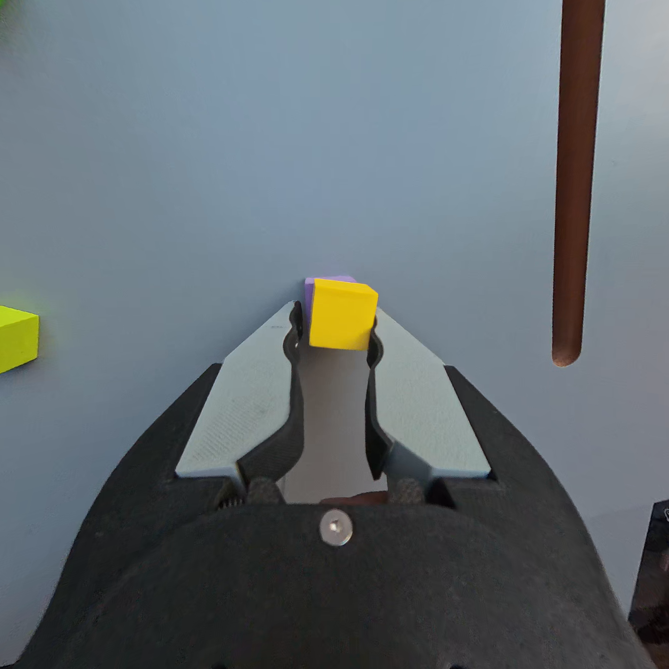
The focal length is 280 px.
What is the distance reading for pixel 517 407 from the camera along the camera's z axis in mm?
196

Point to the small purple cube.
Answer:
(309,295)

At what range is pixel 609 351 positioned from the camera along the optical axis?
0.612 feet

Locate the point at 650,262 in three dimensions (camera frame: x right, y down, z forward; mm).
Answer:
(190, -43, 169)

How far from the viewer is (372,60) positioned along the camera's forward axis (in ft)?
0.418

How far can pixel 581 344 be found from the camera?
0.183m

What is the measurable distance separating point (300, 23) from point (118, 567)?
0.624 ft

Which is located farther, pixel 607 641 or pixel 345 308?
pixel 345 308

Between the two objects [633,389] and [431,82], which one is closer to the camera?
[431,82]

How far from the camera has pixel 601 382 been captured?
19.4cm

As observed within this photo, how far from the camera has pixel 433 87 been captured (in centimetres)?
13.3

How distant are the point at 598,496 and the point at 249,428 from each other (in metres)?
0.305

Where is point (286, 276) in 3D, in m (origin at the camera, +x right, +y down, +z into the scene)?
(-0.027, -0.032, 0.155)

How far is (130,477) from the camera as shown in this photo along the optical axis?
0.061 meters

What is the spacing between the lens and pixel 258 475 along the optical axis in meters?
0.066

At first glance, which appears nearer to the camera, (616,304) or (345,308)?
(345,308)

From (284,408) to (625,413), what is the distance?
261 millimetres

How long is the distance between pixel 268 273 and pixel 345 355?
0.066 metres

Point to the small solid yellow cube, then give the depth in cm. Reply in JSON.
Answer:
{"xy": [342, 318], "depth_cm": 11.4}
